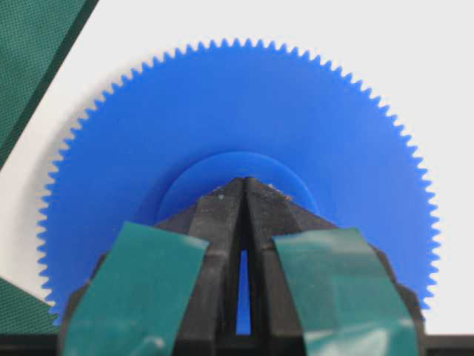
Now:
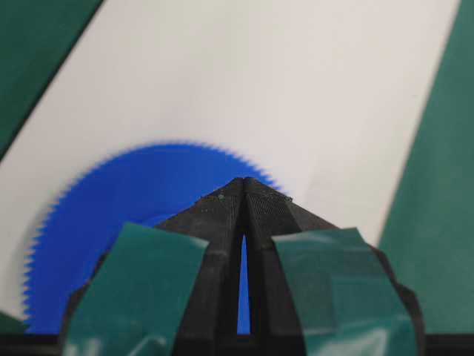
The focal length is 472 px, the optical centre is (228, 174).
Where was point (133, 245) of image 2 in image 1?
on the gripper
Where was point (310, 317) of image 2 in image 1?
on the gripper
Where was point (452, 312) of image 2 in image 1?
out of view
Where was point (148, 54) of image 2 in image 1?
out of view
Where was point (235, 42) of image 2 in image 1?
out of view
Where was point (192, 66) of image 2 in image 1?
out of view
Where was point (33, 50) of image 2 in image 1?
out of view
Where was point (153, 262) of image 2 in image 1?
on the gripper
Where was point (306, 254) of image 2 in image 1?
on the gripper
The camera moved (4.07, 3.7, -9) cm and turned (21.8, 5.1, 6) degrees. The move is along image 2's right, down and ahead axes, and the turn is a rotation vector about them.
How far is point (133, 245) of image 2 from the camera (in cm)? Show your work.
In image 1: it moves with the camera, so can't triangulate
Depth ≈ 8.3 cm
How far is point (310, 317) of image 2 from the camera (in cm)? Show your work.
In image 1: it moves with the camera, so can't triangulate
Depth ≈ 6.8 cm
